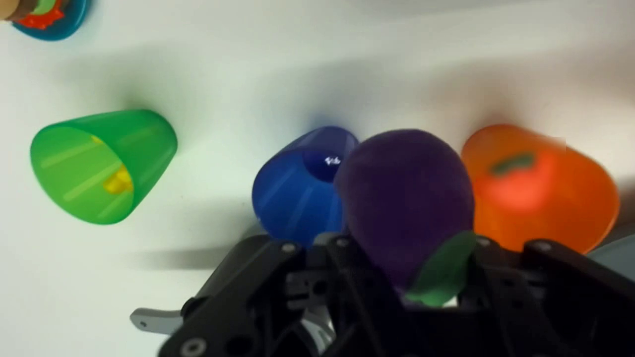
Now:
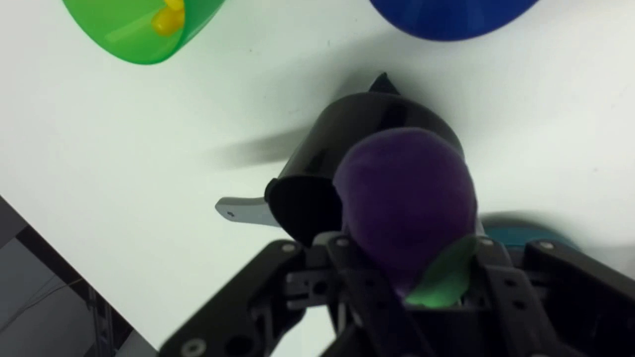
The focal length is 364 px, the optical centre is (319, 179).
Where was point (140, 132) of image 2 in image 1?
[70, 235]
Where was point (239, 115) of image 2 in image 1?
[165, 237]
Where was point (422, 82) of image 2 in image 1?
hidden
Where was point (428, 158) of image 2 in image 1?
moved
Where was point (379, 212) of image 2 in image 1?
moved
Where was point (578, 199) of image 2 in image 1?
hidden
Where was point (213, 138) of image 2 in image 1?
[138, 250]
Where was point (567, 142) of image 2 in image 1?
hidden
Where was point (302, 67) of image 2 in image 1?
[221, 214]
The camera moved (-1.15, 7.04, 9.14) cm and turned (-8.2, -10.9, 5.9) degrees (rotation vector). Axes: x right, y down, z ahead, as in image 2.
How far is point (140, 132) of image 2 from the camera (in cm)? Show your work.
Same point in image 1: (70, 235)
Lens distortion: small
Corrected for the turn = (70, 235) rotated by (8.2, 10.9, -5.9) degrees = (167, 199)
Parallax in y = 199 − 132 = 67 px
Pixels from centre = 199 − 179 = 20 px
Depth = (focal length × move down − pixels from centre × move ahead) / parallax = (364 × 7.04 − 20 × 9.14) / 67 = (2562.56 − 182.8) / 67 = 2379.76 / 67 = 35.5 cm
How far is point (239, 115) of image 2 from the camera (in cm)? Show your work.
Same point in image 1: (165, 237)
Lens distortion: small
Corrected for the turn = (165, 237) rotated by (8.2, 10.9, -5.9) degrees = (247, 194)
Parallax in y = 194 − 115 = 79 px
Pixels from centre = 194 − 179 = 15 px
Depth = (focal length × move down − pixels from centre × move ahead) / parallax = (364 × 7.04 − 15 × 9.14) / 79 = (2562.56 − 137.1) / 79 = 2425.46 / 79 = 30.7 cm
